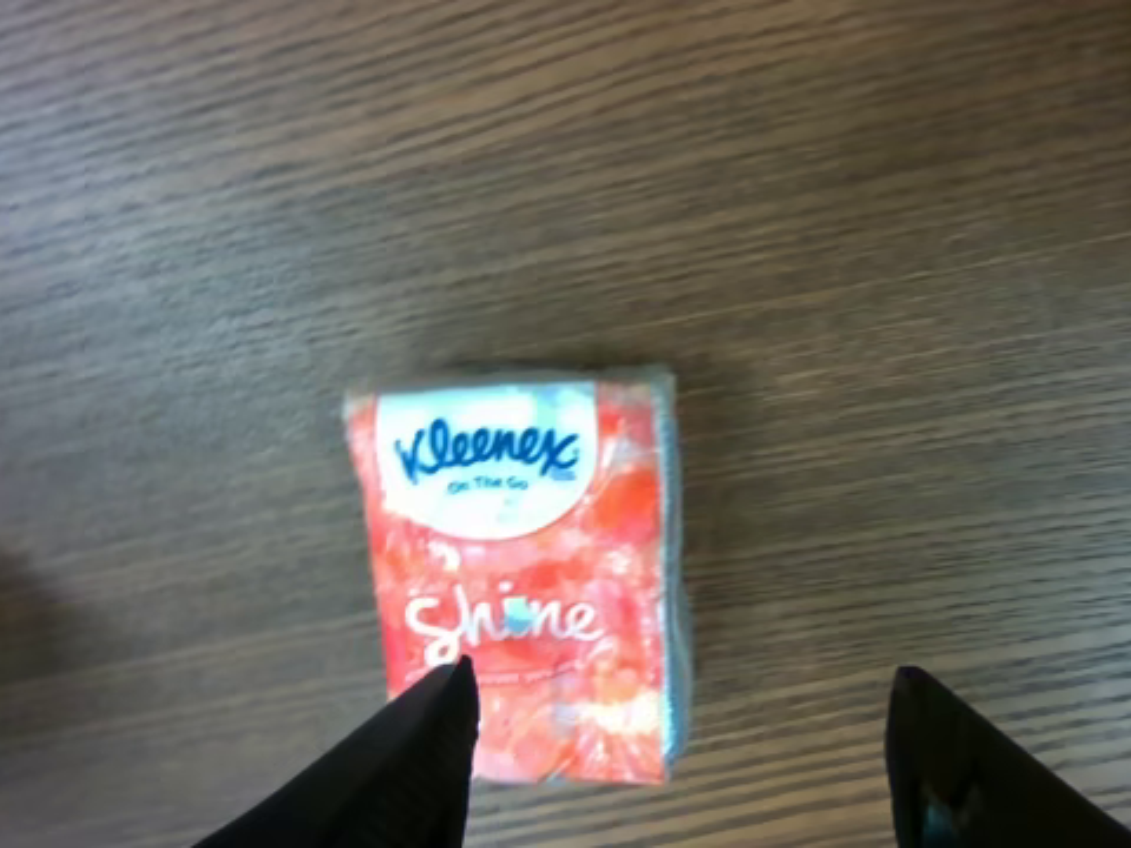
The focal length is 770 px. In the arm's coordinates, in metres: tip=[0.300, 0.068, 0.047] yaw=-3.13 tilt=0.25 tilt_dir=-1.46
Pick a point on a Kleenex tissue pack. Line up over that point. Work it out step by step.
Kleenex tissue pack: pixel (519, 566)
Spot straight below the gripper: (685, 588)
Offset right in the image ≈ -0.028 m
Offset up in the image ≈ 0.004 m
Image right, in the arm's axes = (cos(yaw), sin(yaw)) = (cos(-3.13), sin(-3.13)) = (-1.000, -0.012)
Image up, in the arm's axes = (-sin(yaw), cos(yaw)) = (0.012, -1.000)
Move = offset right * image right + offset up * image up = -0.028 * (-1.000, -0.012) + 0.004 * (0.012, -1.000) = (0.028, -0.004) m
New position = tip + move = (0.300, 0.068) + (0.028, -0.004) = (0.328, 0.064) m
Length of the move = sqrt(0.028^2 + (-0.004)^2) = 0.028 m
Lined up before moving (within 0.02 m)? 0.028 >= 0.02, so no
